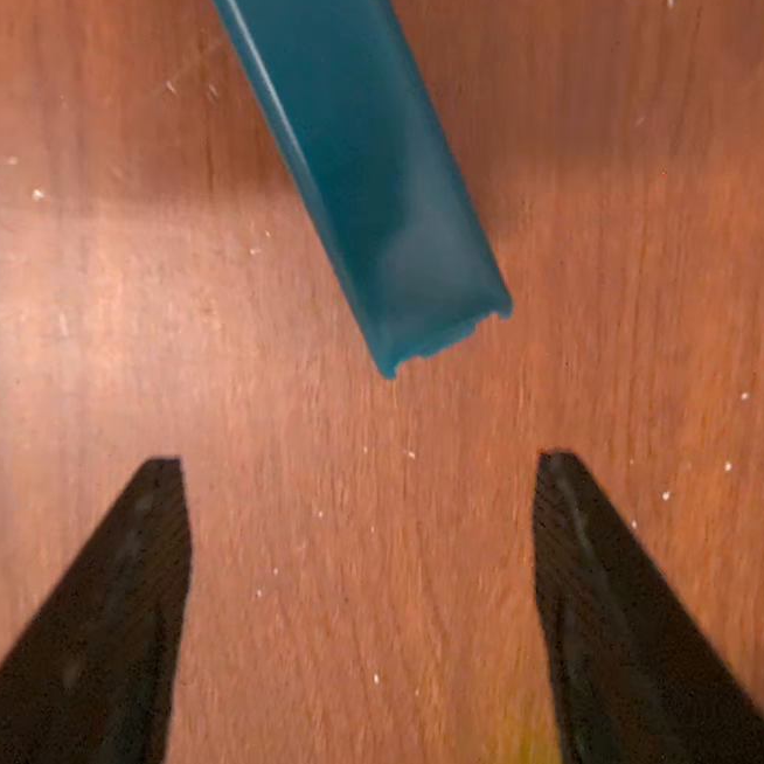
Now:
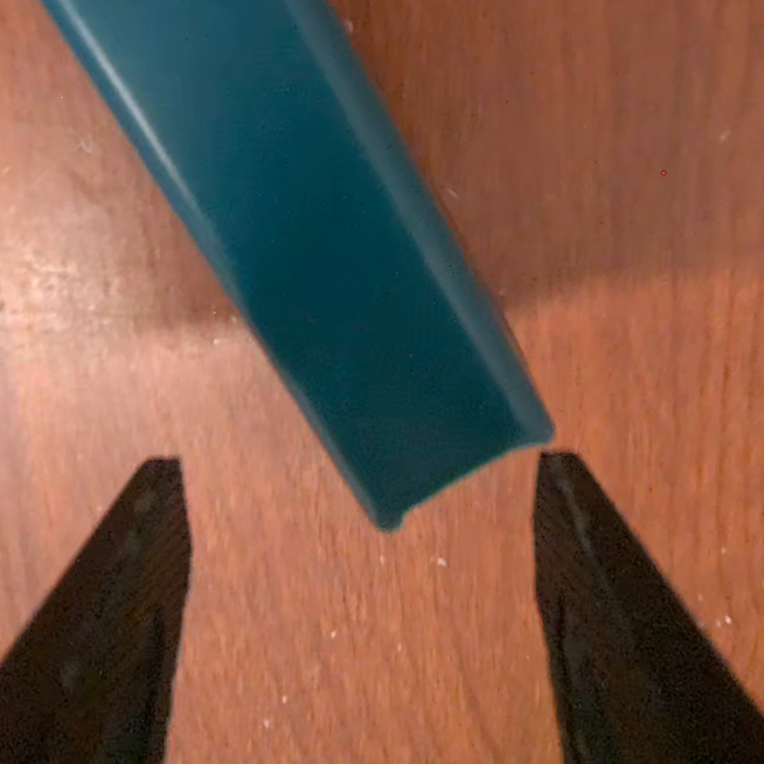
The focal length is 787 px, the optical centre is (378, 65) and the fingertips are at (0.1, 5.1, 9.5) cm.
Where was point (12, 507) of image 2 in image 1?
[74, 382]
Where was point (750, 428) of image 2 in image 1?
[655, 357]
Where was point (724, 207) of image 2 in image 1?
[639, 175]
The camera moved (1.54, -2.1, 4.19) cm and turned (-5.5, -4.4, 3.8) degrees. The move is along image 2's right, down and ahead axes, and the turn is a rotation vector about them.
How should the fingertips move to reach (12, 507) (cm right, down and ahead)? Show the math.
In image 1: (74, 382)
Lens distortion: small
Without the rotation = (74, 382) rotated by (5.5, 4.4, -3.8) degrees = (168, 307)
Shift in y = 307 - 507 = -200 px
Pixels from centre = 307 - 65 = 242 px
Depth = (focal length × move down - pixels from centre × move ahead) / shift = (787 × (-2.1) - 242 × 4.19) / (-200) = (-1652.7 - 1013.98) / (-200) = -2666.68 / (-200) = 13.3 cm
Right of the camera ≈ -6.2 cm
Down from the camera ≈ 7.0 cm
From the fingertips = (right, down, depth) - fingertips = (-6.2, 7.0, 13.3) - (0.1, 5.1, 9.5) = (-6.3, 1.9, 3.8) cm
If I closed now, would that point be between the fingertips? no
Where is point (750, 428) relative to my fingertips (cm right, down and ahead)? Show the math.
In image 1: (655, 357)
Lens distortion: small
Without the rotation = (655, 357) rotated by (5.5, 4.4, -3.8) degrees = (732, 261)
Shift in y = 261 - 428 = -167 px
Pixels from centre = 261 - 65 = 196 px
Depth = (focal length × move down - pixels from centre × move ahead) / shift = (787 × (-2.1) - 196 × 4.19) / (-167) = (-1652.7 - 821.24) / (-167) = -2473.94 / (-167) = 14.8 cm
Right of the camera ≈ 7.0 cm
Down from the camera ≈ 6.4 cm
From the fingertips = (right, down, depth) - fingertips = (7.0, 6.4, 14.8) - (0.1, 5.1, 9.5) = (6.9, 1.3, 5.3) cm
If I closed now, would that point be between the fingertips? no
